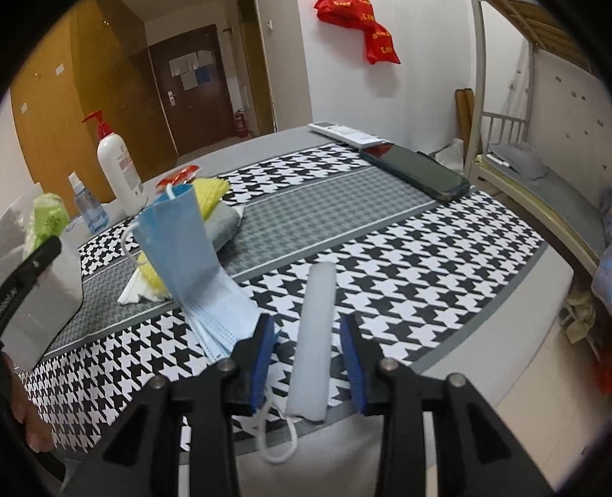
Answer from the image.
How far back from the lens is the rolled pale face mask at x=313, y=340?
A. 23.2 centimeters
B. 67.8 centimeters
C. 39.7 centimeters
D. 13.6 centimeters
D.

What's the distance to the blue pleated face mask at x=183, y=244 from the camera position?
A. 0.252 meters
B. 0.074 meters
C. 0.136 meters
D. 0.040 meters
C.

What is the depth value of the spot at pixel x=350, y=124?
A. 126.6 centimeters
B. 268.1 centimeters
A.

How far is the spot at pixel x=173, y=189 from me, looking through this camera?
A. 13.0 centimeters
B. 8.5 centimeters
A.

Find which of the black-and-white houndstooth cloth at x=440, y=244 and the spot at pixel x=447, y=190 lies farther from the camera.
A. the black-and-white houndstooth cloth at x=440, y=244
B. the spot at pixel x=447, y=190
B.

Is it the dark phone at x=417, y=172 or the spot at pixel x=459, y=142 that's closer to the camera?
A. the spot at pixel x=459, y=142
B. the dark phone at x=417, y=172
B.

